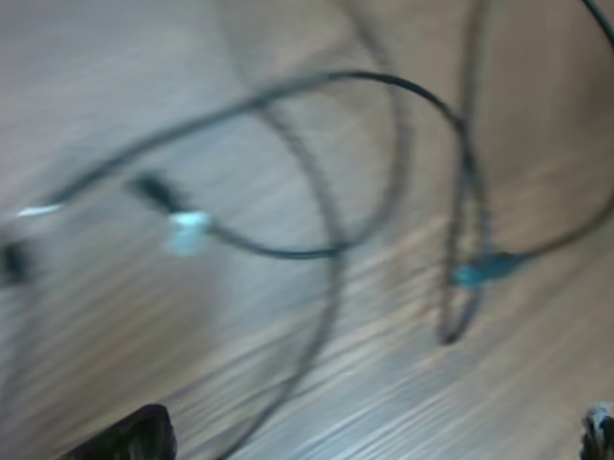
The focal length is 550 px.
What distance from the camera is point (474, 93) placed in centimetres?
32.7

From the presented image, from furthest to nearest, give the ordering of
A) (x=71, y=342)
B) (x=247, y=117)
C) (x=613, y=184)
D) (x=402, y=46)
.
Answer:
(x=613, y=184), (x=402, y=46), (x=247, y=117), (x=71, y=342)

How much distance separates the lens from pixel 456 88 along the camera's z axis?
325mm

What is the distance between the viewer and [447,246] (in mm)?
318

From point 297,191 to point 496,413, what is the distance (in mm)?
180

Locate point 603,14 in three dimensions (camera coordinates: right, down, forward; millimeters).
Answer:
(201, -148, 351)

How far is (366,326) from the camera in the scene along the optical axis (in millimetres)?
305

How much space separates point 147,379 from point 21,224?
9.4 centimetres

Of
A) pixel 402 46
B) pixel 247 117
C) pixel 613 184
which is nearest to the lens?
pixel 247 117

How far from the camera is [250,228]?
0.970 ft

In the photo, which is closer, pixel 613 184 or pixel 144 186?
pixel 144 186

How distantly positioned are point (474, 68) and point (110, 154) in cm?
21.2

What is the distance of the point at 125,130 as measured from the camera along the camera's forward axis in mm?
286

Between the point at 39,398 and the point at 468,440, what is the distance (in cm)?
22.9

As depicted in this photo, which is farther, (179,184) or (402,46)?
(402,46)

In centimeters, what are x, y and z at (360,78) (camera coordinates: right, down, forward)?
(3.1, -8.6, 31.3)

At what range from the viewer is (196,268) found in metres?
0.289

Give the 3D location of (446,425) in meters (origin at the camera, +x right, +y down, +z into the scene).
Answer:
(0.082, 0.116, 0.312)

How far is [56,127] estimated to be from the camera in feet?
0.919

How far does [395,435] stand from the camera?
0.306 metres

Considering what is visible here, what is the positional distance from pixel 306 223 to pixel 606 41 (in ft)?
0.799

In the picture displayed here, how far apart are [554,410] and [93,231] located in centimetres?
28.6
